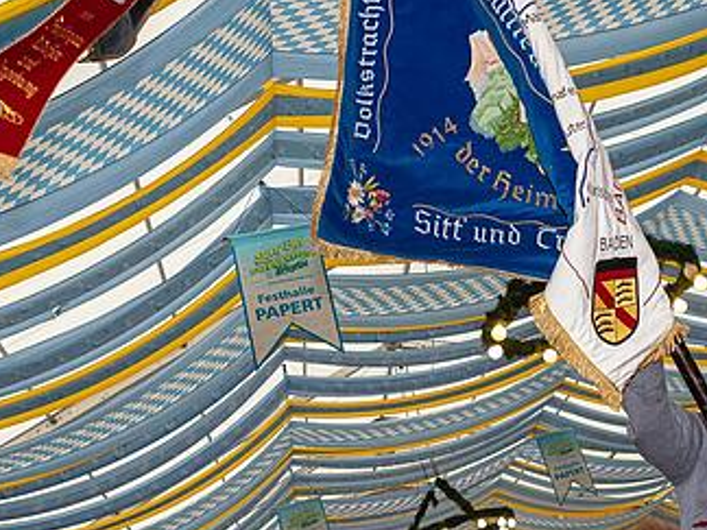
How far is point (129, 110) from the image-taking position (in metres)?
6.06

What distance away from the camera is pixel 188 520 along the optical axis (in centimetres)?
1421

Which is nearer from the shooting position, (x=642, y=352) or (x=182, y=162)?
(x=642, y=352)

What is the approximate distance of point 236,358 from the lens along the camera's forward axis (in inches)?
405

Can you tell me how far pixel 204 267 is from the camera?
8394 millimetres

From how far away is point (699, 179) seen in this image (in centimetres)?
1030

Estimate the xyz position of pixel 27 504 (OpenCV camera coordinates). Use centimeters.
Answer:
(-297, 221, 1092)

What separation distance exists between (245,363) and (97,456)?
151 centimetres

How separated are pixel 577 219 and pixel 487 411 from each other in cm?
1221

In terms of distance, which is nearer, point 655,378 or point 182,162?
point 655,378

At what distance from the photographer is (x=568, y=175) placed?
249 centimetres

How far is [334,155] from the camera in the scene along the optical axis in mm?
2710

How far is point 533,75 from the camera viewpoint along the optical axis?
8.60 ft

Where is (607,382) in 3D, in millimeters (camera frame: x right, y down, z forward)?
(476, 221, 2120)

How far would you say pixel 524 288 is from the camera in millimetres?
6867

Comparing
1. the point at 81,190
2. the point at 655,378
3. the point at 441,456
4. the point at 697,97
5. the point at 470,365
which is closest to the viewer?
the point at 655,378

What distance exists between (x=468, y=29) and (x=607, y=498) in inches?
791

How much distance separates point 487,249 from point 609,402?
552 millimetres

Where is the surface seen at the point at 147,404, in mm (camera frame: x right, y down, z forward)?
(-1743, 1192, 10040)

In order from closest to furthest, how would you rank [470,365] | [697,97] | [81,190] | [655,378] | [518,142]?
[655,378]
[518,142]
[81,190]
[697,97]
[470,365]

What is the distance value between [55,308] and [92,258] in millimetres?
427

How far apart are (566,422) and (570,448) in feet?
2.47

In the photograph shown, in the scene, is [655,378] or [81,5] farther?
[81,5]
